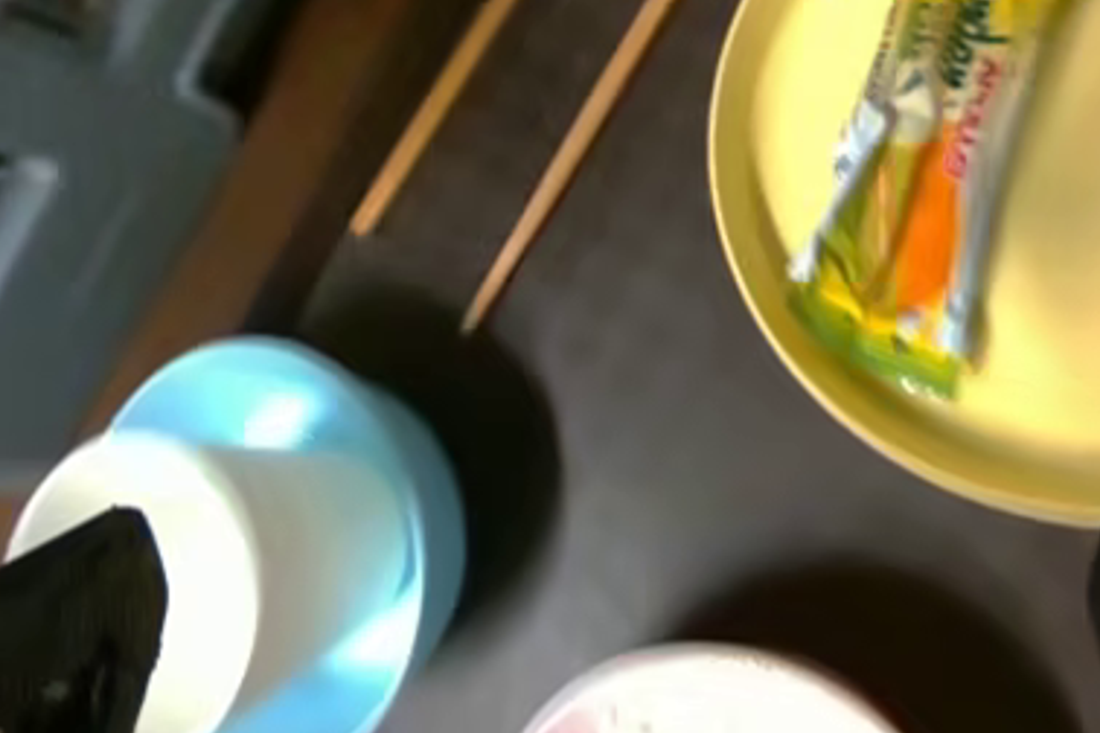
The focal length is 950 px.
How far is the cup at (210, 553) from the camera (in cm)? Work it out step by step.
Real span ≈ 7.2 cm
Endpoints: (119, 432), (299, 671)
Apparent span = √((299 - 119)² + (671 - 432)²) = 299 px
Distance = focal length × real span / apparent span = 950 × 7.2 / 299 = 22.9 cm
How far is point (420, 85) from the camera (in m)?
0.313
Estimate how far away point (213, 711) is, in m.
0.210
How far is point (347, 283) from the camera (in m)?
0.313
